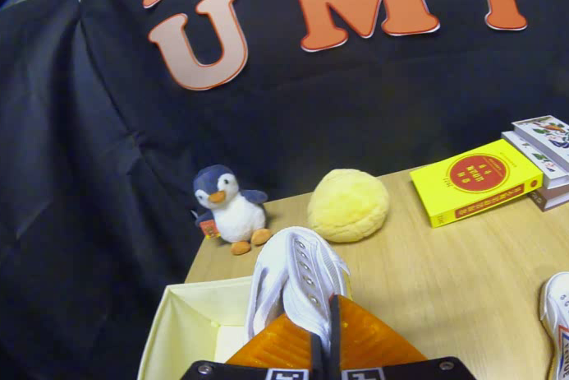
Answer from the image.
[request] If the yellow book should be pushed away from the yellow plush ball, do the fingers go on its right or left side in the camera image?
a) right
b) left
[reply] b) left
[request] If the picture were reflected across its vertical centre line, is the yellow plush ball then to the left or right of the yellow book?
a) right
b) left
[reply] a) right
